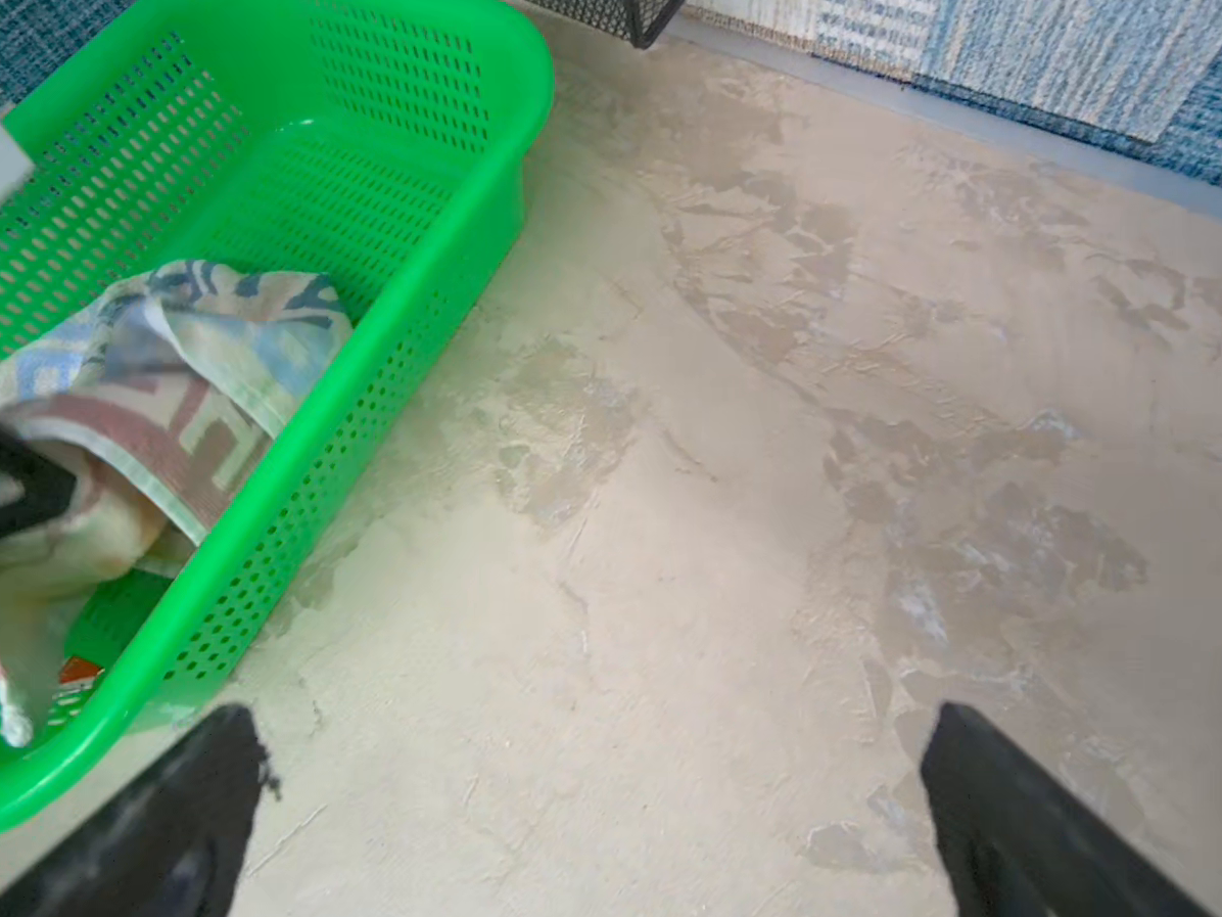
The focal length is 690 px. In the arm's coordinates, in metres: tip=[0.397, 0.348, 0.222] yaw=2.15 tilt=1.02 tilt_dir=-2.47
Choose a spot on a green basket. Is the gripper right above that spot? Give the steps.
Green basket: pixel (367, 0)
Going straight down, the gripper lands at: (659, 791)
Offset right in the image ≈ -0.135 m
Offset up in the image ≈ 0.349 m
Image right, in the arm's axes = (cos(yaw), sin(yaw)) = (cos(2.15), sin(2.15)) = (-0.547, 0.837)
Image up, in the arm's axes = (-sin(yaw), cos(yaw)) = (-0.837, -0.547)
Move = offset right × image right + offset up × image up = -0.135 × (-0.547, 0.837) + 0.349 × (-0.837, -0.547) = (-0.218, -0.304) m
Goal = tip + move = (0.397, 0.348) + (-0.218, -0.304) = (0.179, 0.044) m
Length of the move = √((-0.218)² + (-0.304)²) = 0.374 m
Lined up (within 0.02 m)? 0.374 ≥ 0.02, so no
